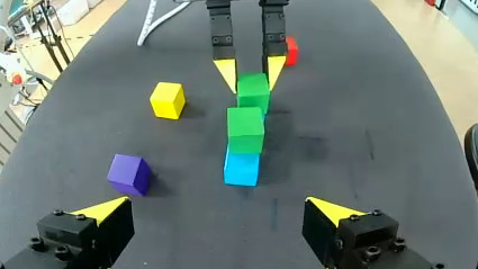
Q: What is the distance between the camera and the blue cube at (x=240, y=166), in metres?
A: around 0.208 m
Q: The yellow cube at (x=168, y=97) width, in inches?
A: around 1.6 in
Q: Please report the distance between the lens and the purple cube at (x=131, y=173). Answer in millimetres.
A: around 202 mm
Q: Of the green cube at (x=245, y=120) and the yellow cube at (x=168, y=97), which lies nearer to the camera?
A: the green cube
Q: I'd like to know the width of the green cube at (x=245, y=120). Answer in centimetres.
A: around 2.9 cm
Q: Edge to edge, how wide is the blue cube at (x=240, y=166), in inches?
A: around 1.2 in
